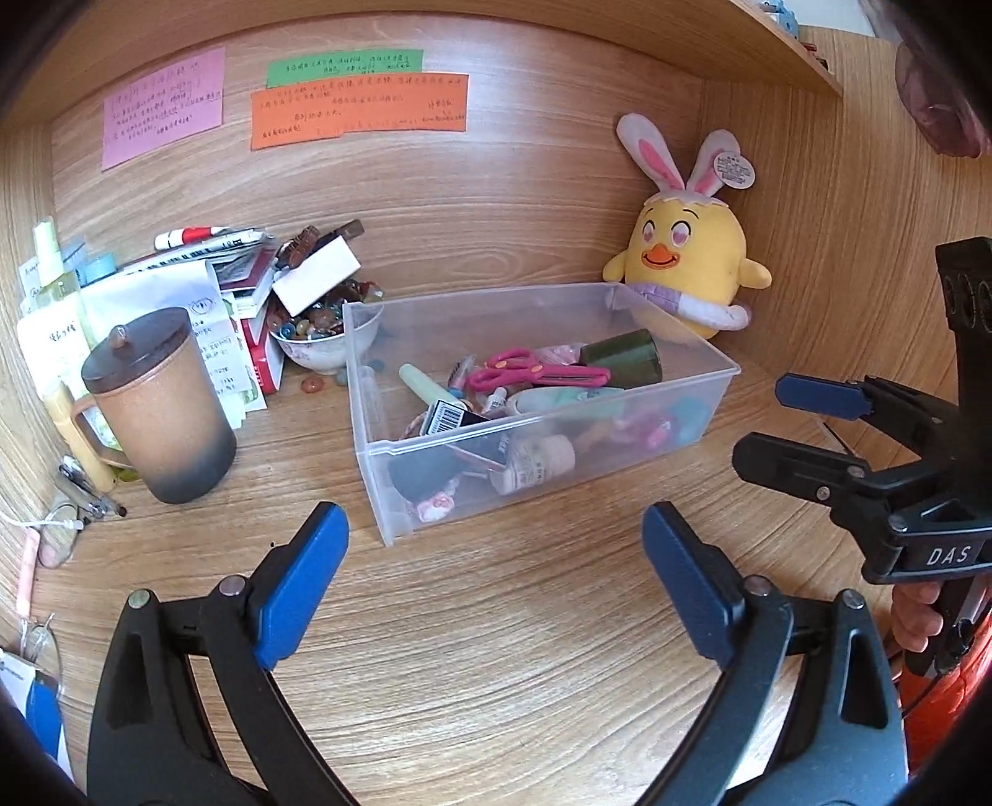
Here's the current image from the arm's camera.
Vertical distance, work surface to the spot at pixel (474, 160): 179 mm
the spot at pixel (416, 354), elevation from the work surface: 26 mm
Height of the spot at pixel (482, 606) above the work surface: 0 mm
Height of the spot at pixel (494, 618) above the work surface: 0 mm
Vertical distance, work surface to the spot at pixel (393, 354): 29 mm
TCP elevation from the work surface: 83 mm
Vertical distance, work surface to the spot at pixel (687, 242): 127 mm
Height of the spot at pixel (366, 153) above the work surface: 192 mm
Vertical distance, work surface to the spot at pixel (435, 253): 79 mm
